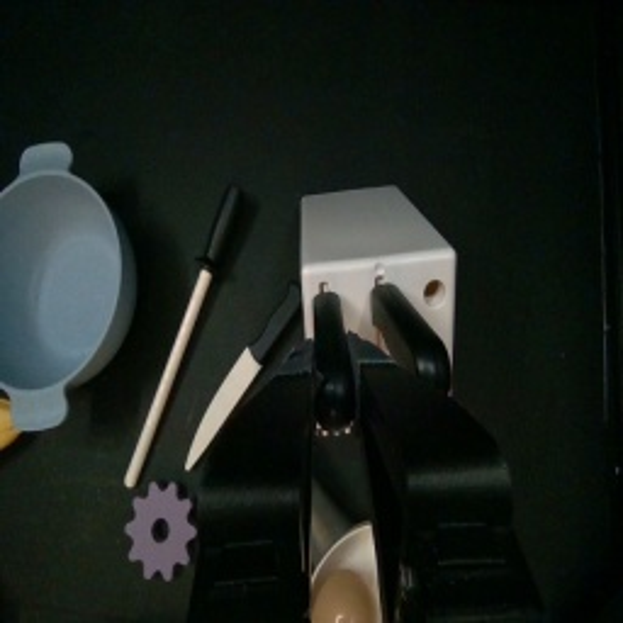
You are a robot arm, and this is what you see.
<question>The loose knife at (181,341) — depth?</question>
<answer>About 309mm.</answer>
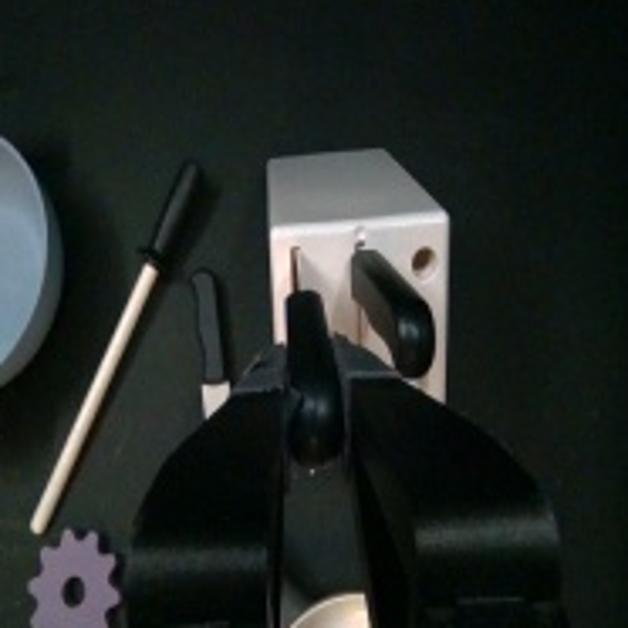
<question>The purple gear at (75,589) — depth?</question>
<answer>About 318mm.</answer>
